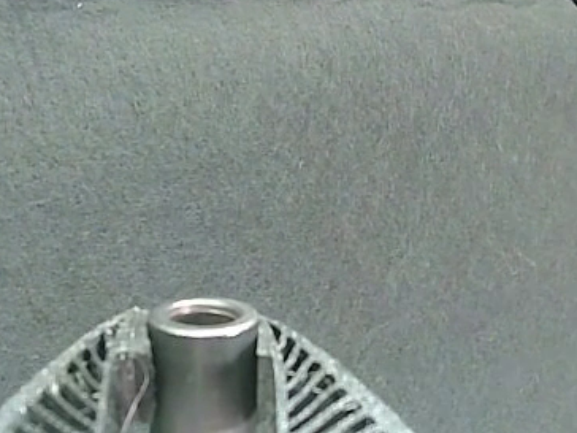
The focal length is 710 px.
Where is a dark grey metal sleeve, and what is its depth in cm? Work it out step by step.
Pixel: (202, 408)
Opposite edges: (152, 413), (254, 413)
Size in pixels = 254 - 152 = 102 px
Actual size ≈ 1.8 cm
Distance from the camera = focal length · actual size / size in pixels = 710 · 1.8 / 102 = 12.5 cm
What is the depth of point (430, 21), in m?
0.348
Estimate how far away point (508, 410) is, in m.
0.277
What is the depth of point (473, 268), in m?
0.298
